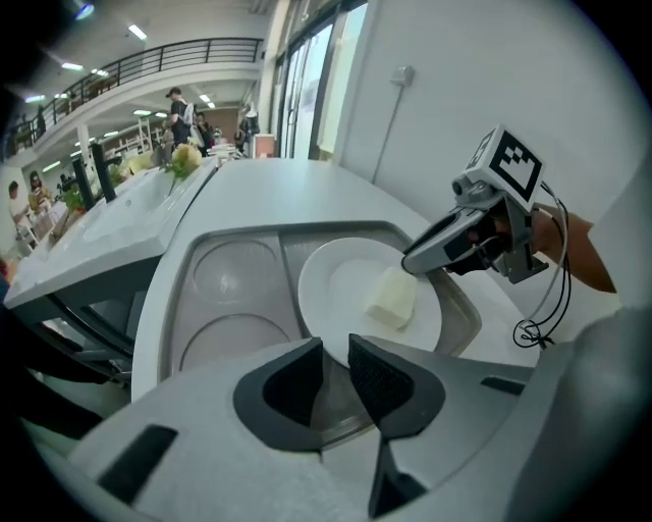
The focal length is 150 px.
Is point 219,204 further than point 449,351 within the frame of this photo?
Yes

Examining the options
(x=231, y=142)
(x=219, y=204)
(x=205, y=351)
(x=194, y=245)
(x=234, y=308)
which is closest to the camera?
(x=205, y=351)

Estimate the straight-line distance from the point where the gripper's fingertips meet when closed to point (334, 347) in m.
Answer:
0.025

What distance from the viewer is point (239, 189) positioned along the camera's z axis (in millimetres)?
354

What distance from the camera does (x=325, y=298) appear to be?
0.146 metres

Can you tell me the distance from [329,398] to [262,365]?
0.067 m

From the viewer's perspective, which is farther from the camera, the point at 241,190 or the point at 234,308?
the point at 241,190

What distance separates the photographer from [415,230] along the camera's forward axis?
13.70 inches

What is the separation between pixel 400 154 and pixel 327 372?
760 millimetres

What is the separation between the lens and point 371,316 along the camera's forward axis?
0.140m

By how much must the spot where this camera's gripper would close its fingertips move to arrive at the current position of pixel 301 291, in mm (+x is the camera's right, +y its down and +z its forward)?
(-34, -25, 31)

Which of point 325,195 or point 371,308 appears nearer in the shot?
point 371,308

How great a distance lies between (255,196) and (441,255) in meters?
0.380

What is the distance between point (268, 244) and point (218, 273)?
2.72 inches

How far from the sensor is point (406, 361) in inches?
2.63

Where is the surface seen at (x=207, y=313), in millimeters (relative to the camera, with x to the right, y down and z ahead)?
(-108, 47, 111)

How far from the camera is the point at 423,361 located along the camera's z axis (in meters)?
0.064

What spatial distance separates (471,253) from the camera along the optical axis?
12.8cm

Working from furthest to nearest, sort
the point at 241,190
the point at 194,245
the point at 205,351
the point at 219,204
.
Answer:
1. the point at 241,190
2. the point at 219,204
3. the point at 194,245
4. the point at 205,351

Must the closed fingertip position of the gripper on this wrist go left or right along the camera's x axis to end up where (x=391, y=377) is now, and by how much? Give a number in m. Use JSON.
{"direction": "right", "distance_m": 0.024}

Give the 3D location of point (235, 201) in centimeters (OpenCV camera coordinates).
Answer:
(-20.9, -13.2, 30.1)

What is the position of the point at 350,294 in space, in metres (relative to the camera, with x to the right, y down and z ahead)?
(0.021, 0.034, 0.150)

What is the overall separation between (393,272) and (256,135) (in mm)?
3407

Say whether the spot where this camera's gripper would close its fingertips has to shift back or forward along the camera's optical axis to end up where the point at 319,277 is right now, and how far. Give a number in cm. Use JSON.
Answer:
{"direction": "forward", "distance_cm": 4.3}

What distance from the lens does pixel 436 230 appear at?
19.2cm

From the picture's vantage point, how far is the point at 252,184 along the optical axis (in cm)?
39.1

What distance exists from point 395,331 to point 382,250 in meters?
0.105
